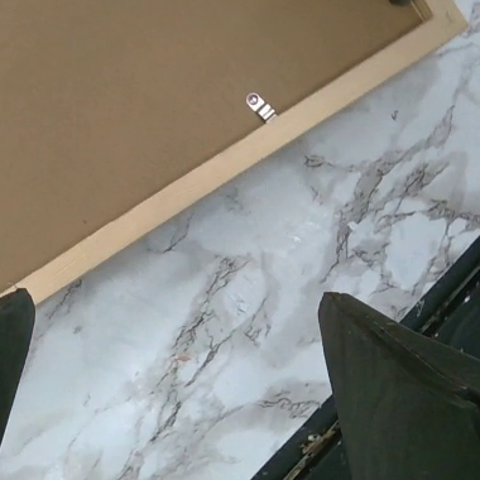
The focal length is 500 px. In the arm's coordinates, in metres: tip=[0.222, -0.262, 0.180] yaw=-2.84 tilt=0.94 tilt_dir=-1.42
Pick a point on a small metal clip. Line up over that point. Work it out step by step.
Small metal clip: pixel (260, 106)
Spot straight below the gripper: (141, 287)
Error right in the image ≈ 0.061 m
Error up in the image ≈ 0.099 m
Image right, in the arm's axes = (cos(yaw), sin(yaw)) = (cos(-2.84), sin(-2.84)) = (-0.955, -0.297)
Image up, in the arm's axes = (-sin(yaw), cos(yaw)) = (0.297, -0.955)
Move = error right * image right + error up * image up = 0.061 * (-0.955, -0.297) + 0.099 * (0.297, -0.955) = (-0.029, -0.113) m
New position = tip + move = (0.222, -0.262) + (-0.029, -0.113) = (0.193, -0.375) m
Distance to move = sqrt((-0.029)^2 + (-0.113)^2) = 0.117 m
Lined up to begin with (within 0.02 m)? 0.117 >= 0.02, so no
